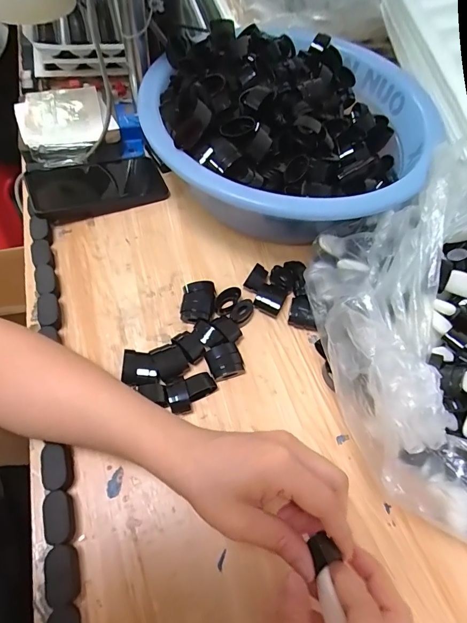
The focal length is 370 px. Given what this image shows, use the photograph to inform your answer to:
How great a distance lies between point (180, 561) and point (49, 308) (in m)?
0.259

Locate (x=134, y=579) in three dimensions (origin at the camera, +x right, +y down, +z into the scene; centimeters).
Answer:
(-7.5, 20.3, 28.1)

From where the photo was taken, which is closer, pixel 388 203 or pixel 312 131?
pixel 388 203

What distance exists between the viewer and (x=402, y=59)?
0.511 metres

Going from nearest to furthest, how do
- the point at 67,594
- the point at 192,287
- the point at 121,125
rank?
the point at 67,594 → the point at 192,287 → the point at 121,125

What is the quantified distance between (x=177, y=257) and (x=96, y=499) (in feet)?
0.863

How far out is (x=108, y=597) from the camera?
0.275 metres

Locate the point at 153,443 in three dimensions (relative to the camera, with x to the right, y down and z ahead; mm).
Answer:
(-53, 88, 247)

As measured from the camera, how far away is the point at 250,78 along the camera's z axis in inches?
17.54

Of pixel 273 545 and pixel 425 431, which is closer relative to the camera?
pixel 273 545

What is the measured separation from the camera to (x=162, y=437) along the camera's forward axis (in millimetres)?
249

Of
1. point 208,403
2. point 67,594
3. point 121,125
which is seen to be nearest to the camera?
point 67,594

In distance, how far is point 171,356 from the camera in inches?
14.26

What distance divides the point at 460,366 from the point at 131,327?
0.315 meters

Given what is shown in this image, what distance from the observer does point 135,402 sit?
274mm

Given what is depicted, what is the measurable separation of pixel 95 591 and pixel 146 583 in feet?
0.119

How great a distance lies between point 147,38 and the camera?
0.477m

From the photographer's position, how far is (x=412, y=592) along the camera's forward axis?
0.288m

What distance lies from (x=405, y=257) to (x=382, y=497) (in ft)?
0.679

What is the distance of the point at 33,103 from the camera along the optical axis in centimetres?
51.7

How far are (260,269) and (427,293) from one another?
7.20 inches

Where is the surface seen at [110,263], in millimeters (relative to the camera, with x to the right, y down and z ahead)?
(-142, -56, 429)

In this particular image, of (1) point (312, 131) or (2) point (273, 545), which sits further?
(1) point (312, 131)
